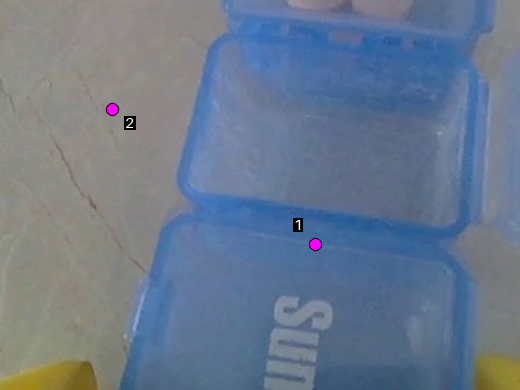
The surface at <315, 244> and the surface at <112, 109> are 1.8 inches apart.
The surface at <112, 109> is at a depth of 4.7 inches.
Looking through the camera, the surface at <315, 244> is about 3.8 inches away.
